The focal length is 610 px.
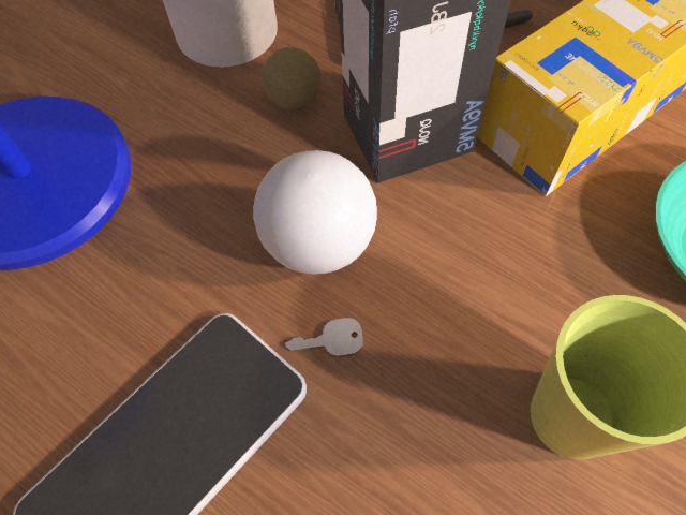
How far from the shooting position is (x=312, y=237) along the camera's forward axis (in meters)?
0.337

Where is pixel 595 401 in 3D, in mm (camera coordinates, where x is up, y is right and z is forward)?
(-81, 143, 344)

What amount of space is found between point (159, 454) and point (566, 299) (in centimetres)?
25.5

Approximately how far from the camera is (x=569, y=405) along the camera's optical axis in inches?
10.39

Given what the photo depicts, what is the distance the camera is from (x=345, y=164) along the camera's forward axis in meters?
0.351

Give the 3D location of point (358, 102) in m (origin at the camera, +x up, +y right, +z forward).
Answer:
(0.101, 0.010, 0.400)

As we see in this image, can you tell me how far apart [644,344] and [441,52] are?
18.5cm

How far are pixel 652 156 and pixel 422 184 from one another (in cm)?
16.4

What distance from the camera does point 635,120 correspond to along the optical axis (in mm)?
426

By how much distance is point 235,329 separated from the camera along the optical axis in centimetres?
36.7

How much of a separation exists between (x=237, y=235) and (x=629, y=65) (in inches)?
10.51

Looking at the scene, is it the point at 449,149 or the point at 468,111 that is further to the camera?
the point at 449,149

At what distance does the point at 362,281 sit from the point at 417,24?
0.156 m

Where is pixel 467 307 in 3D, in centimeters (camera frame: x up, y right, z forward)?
(-3.1, 7.7, 37.8)

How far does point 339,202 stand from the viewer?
13.24 inches

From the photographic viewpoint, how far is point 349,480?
33.2 centimetres

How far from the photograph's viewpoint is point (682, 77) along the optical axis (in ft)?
1.399

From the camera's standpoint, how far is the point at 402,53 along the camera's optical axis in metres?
0.326

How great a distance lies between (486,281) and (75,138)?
0.294 meters
